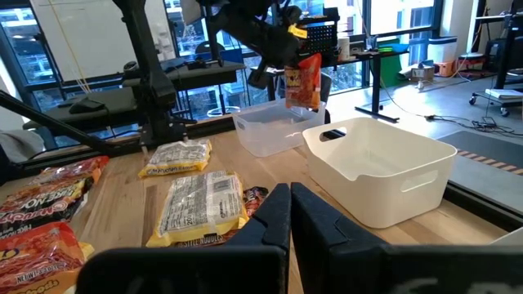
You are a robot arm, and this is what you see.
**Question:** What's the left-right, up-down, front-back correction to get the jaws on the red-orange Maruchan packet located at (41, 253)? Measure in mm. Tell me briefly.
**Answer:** Approximately 241mm left, 140mm down and 116mm forward.

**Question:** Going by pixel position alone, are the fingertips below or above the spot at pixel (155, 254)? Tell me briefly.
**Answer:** The fingertips appear above the spot at pixel (155, 254) in the image.

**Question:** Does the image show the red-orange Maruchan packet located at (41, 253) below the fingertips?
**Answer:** Yes.

